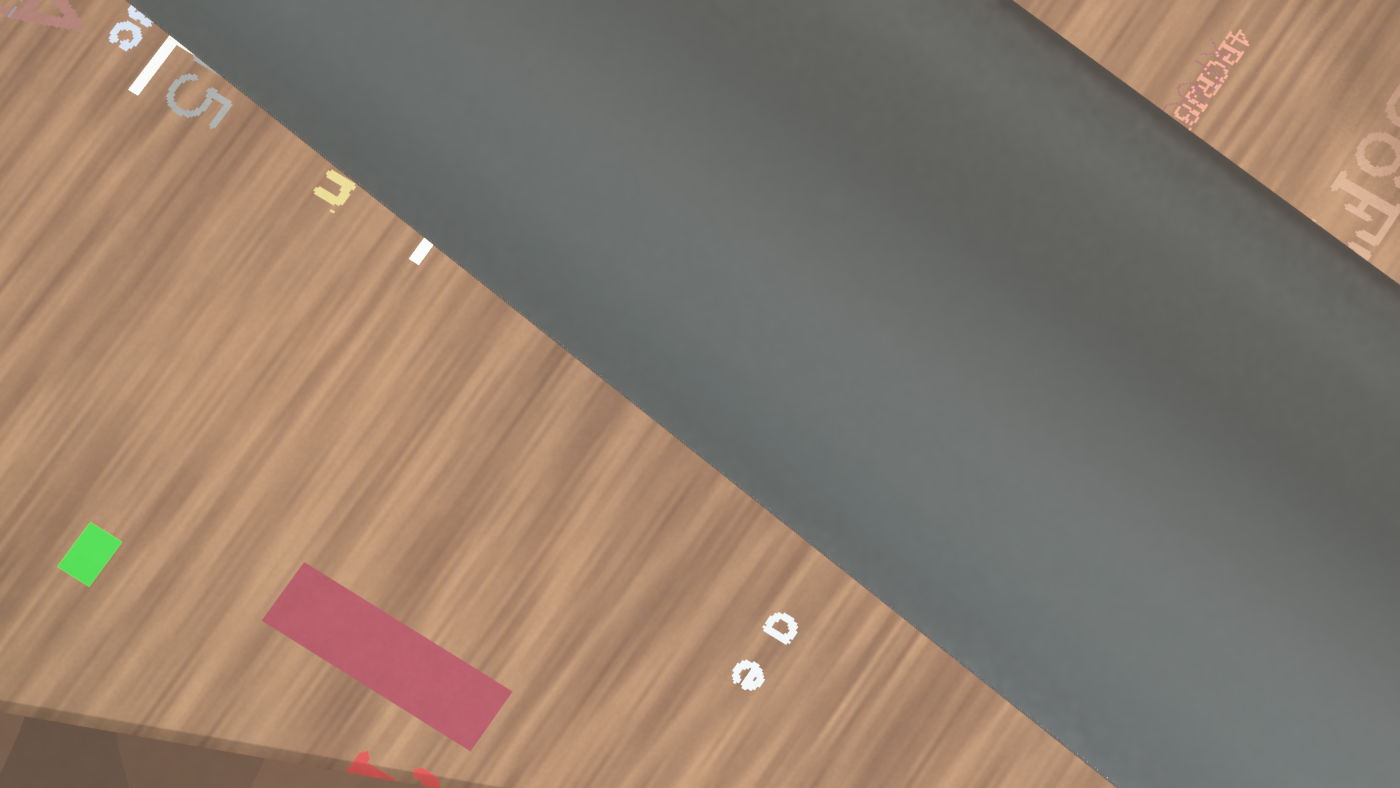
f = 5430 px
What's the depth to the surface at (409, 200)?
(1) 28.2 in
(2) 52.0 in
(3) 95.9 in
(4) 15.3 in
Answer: (1)
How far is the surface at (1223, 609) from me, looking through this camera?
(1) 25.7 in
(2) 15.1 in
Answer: (1)
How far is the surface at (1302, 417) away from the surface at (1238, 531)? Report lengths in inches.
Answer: 0.6 in
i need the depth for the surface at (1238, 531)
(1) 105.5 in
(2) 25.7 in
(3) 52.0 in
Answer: (2)
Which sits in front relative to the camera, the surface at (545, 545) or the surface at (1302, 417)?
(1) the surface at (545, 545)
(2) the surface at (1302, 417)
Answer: (2)
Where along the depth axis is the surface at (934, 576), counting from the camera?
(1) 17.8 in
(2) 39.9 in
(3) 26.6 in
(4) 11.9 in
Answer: (3)
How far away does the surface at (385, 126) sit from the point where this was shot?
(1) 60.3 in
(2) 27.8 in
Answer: (2)
